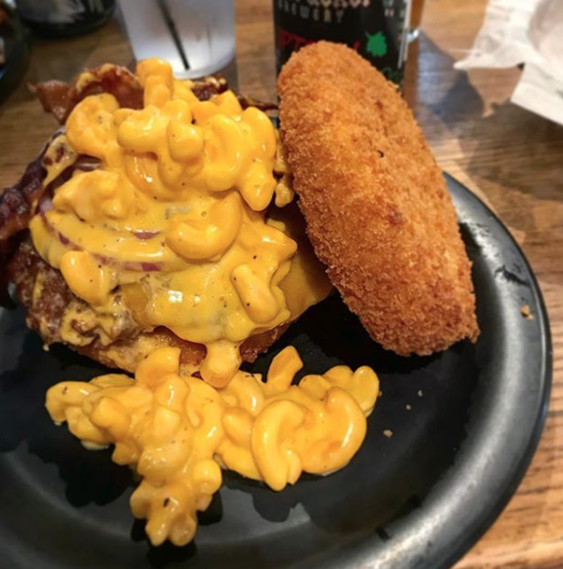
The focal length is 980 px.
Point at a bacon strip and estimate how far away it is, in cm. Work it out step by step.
Pixel: (90, 86)
Edge pixels: (37, 97), (139, 83)
Size in pixels = √((139 − 37)² + (97 − 83)²) = 103 px
Actual size ≈ 4.0 cm
Depth = focal length × actual size ÷ size in pixels = 980 × 4.0 ÷ 103 = 38.1 cm
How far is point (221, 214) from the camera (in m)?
0.340
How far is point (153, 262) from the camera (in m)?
0.343
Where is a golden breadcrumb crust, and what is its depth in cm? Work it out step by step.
Pixel: (375, 201)
Edge pixels: (307, 48), (437, 348)
Size in pixels = √((437 − 307)² + (348 − 48)²) = 327 px
Actual size ≈ 11.2 cm
Depth = focal length × actual size ÷ size in pixels = 980 × 11.2 ÷ 327 = 33.6 cm
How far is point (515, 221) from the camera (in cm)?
45.8
